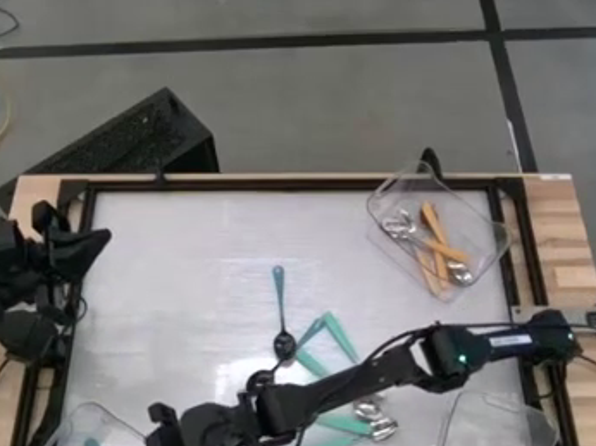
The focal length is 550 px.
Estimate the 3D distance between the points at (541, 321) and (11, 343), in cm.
86.7
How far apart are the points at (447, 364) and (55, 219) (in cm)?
57.7
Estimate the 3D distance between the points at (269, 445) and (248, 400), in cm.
6.5
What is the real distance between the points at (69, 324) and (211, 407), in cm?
20.4
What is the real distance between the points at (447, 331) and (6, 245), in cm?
58.4
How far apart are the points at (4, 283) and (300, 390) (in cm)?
40.7
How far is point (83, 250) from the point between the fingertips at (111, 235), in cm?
3.9
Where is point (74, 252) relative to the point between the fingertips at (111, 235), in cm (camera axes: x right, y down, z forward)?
-4.1, 2.3, -1.6
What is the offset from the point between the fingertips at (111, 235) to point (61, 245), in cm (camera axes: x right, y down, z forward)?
-6.4, 1.3, -0.3
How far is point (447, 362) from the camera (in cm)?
75.7
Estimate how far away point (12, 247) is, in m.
0.65
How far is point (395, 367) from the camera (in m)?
0.73
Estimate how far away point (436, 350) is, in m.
0.77
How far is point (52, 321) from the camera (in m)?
0.66
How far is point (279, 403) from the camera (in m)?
0.75
